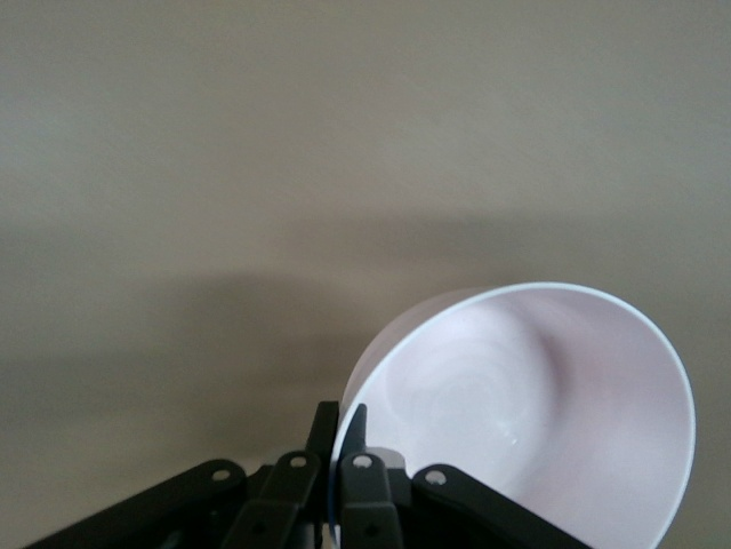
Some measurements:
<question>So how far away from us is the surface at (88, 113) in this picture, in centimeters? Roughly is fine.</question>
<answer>23 centimeters</answer>
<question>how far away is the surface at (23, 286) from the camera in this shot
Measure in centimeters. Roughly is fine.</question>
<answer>24 centimeters</answer>
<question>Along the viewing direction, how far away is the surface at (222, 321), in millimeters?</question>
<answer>265 millimeters</answer>
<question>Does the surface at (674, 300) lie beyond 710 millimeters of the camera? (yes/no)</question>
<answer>no</answer>
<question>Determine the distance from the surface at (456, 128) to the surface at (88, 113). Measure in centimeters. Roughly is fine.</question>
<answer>21 centimeters</answer>
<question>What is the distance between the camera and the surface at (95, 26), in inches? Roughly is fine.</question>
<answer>9 inches</answer>
